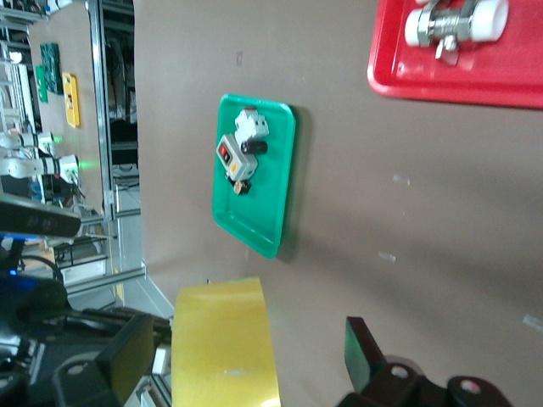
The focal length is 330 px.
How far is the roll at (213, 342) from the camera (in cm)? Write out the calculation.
Real size ~ 5.3 cm
Edges: (171, 342), (271, 342)
Size in pixels = 271 - 171 = 100 px
Depth = focal length * real size / size in pixels = 330 * 5.3 / 100 = 17.5 cm
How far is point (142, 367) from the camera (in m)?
0.14
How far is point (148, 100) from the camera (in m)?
1.22
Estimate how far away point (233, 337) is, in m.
0.17
